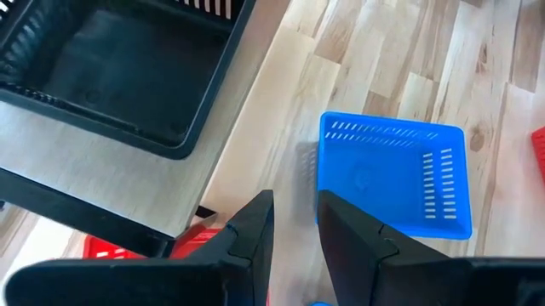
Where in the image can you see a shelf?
[206,136]

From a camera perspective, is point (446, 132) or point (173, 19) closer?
point (173, 19)

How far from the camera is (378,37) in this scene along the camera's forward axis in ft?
1.216

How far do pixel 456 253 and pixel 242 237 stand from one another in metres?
0.348

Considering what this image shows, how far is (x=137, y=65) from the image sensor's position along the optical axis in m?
0.168

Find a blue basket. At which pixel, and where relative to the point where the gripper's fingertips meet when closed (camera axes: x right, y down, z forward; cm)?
[393, 173], offset (13.4, 0.3, 22.2)

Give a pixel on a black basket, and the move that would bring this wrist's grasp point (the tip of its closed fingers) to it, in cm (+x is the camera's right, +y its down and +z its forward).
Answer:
[111, 69], offset (-10.9, -7.2, 5.6)

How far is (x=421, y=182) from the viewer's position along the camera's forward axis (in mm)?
331

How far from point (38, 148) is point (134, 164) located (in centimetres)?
5.3

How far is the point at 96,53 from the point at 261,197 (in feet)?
0.485

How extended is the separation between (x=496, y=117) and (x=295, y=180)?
287 millimetres

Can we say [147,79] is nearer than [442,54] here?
Yes

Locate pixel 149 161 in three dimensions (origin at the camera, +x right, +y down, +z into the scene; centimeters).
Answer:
(-7.2, 0.4, 15.7)

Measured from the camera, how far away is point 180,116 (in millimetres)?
162

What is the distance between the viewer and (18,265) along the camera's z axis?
266mm

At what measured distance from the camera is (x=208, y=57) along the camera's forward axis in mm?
173

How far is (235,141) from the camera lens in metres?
0.318

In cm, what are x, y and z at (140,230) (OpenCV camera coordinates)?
(-5.9, 3.3, 12.1)

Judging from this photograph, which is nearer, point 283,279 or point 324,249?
point 324,249

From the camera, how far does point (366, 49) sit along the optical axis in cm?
36.4
